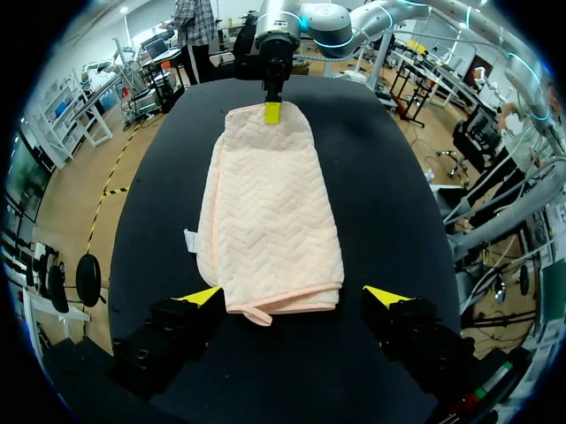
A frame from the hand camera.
[INFO] distance camera to the towel at (270, 203): 0.25 m.
[INFO] direct distance the small white tag at (190, 237)–the bound hem at (305, 291): 0.18 m.
[INFO] the bound hem at (305, 291) z distance from camera: 0.21 m.
